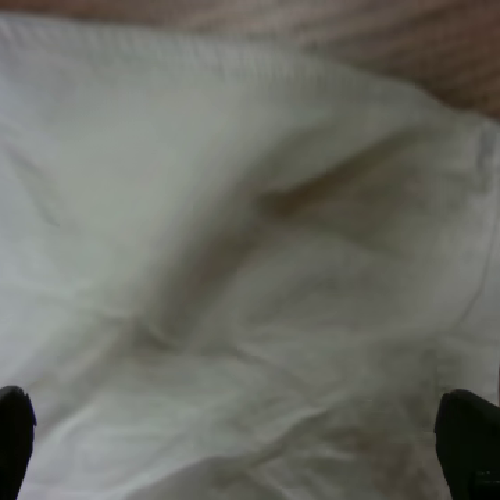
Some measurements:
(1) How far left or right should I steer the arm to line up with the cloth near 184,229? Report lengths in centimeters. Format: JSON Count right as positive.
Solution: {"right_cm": -2.1}
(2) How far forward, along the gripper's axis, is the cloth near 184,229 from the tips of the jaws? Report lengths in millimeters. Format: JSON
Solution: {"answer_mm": 101}
